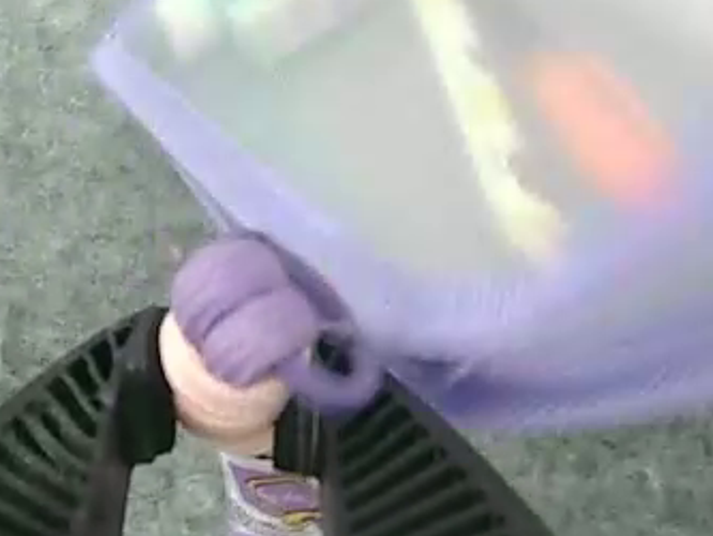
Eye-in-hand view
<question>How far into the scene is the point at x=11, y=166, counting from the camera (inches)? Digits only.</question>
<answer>11</answer>
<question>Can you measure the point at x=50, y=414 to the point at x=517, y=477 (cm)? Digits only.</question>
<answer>17</answer>
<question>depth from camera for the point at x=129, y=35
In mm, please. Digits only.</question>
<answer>293</answer>
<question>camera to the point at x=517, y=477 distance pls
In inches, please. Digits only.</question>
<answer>10</answer>
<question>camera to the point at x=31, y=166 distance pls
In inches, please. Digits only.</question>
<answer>11</answer>
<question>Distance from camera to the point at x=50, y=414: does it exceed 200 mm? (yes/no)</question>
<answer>no</answer>
